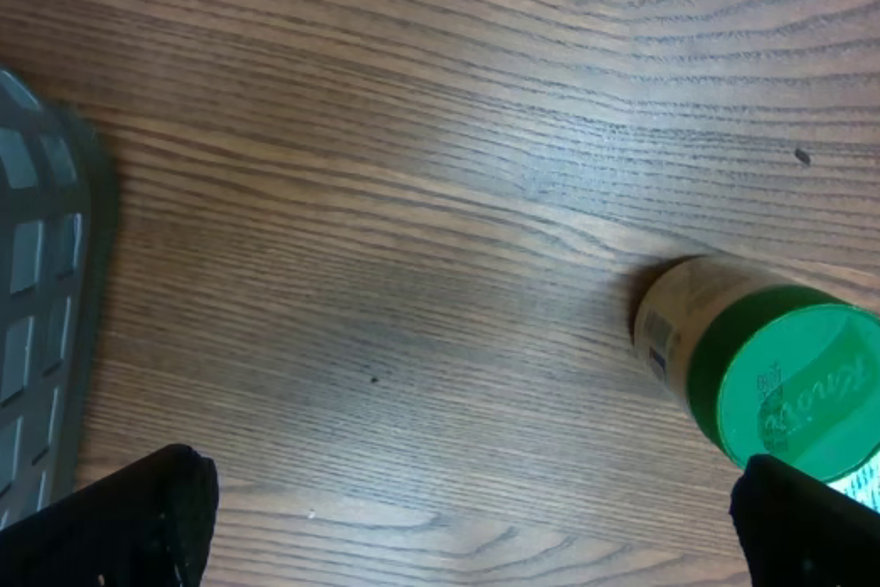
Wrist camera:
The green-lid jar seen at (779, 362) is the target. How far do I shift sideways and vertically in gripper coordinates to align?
It's 10.0 cm right and 2.7 cm down.
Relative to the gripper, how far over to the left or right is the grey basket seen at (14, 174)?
13.0 cm left, approximately.
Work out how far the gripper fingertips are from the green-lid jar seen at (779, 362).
About 12.9 cm straight-line.
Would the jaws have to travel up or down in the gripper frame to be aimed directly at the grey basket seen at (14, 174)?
The gripper should go up.
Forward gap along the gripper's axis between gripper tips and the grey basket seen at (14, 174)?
Approx. 8.2 cm.
